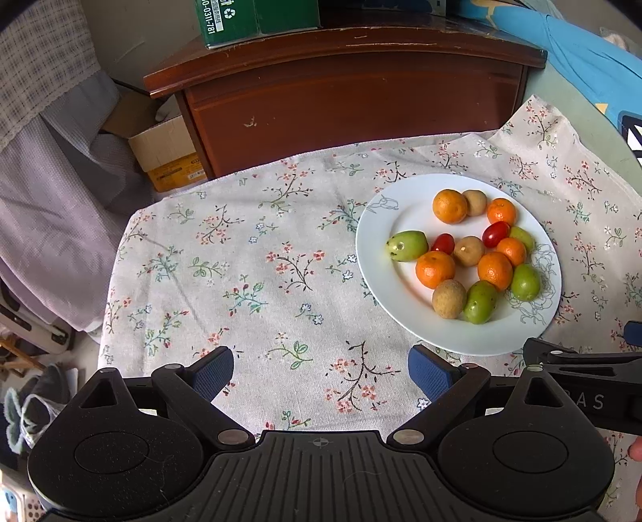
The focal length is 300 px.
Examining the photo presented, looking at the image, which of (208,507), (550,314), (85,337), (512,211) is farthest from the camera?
(85,337)

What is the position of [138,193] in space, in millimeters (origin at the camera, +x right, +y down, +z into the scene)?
(-336, -152, 458)

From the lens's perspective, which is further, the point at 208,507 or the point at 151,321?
the point at 151,321

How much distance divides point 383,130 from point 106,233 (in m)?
0.460

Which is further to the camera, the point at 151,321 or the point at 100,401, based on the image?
the point at 151,321

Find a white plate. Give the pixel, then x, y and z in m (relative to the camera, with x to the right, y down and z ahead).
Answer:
[384,281], at (0.051, 0.003, 0.238)

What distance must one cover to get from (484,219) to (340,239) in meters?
0.154

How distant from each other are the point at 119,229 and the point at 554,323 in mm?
610

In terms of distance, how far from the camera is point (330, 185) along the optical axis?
1.058 feet

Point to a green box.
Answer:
(257, 17)

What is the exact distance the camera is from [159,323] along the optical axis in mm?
248

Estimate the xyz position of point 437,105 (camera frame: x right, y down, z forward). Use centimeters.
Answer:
(14.6, -21.8, 31.5)

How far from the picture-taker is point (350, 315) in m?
0.239

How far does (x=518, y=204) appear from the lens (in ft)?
0.890

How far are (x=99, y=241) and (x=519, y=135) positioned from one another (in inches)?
26.80

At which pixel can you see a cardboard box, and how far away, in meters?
[164, 148], 0.406 meters

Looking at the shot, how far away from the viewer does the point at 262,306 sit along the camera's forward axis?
25.1cm

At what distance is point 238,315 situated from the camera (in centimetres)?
24.9

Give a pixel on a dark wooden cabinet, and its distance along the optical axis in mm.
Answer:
(353,100), 299 mm

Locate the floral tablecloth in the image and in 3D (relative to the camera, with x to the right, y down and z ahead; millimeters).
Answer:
[240,273], at (-76, -3, 272)

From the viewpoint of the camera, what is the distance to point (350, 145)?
1.143 feet

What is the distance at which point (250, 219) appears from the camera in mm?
311
